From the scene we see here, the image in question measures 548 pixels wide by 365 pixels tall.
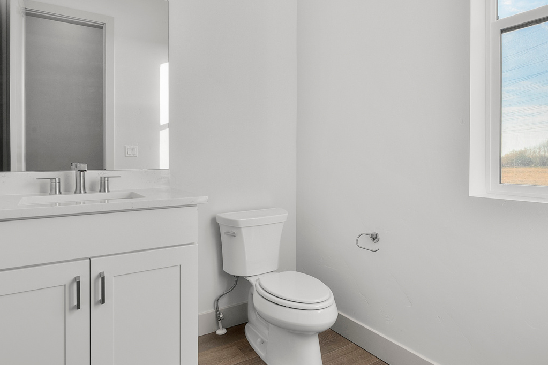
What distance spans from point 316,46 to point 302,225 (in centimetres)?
115

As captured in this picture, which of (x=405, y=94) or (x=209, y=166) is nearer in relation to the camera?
(x=405, y=94)

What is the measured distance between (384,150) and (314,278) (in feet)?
2.62

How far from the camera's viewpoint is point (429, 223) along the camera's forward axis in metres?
1.66

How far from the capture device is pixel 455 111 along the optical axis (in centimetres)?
154

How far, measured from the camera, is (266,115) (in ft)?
7.68

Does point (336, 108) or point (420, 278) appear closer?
point (420, 278)

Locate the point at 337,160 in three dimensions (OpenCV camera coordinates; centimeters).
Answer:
(37, -13, 215)

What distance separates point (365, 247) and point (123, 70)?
1.55m

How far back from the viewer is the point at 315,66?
228 centimetres

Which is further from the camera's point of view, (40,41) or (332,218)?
(332,218)

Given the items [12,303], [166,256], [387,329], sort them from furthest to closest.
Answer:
[387,329] → [166,256] → [12,303]

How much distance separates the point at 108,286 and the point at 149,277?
152 mm

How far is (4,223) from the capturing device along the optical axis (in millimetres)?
1181

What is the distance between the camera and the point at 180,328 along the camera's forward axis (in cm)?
156

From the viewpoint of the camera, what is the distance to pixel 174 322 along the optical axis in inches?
60.8

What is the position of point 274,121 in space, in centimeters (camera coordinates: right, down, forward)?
(0, -40, 238)

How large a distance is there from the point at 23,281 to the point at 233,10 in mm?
1741

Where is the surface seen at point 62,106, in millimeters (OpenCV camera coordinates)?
(-994, -362, 1725)

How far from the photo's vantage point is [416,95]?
1.68 m

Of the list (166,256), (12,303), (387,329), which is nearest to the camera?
(12,303)

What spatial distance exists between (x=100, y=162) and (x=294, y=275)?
114 cm

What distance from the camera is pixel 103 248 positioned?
53.8 inches
